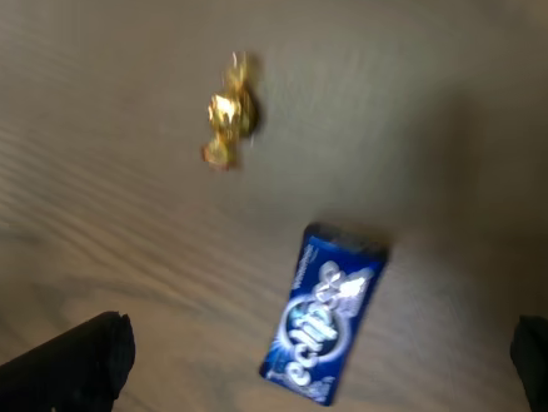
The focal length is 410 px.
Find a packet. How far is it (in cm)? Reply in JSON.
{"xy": [323, 318], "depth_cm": 18.3}
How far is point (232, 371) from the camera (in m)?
0.218
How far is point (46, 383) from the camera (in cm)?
6.7
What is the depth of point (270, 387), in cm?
21.4
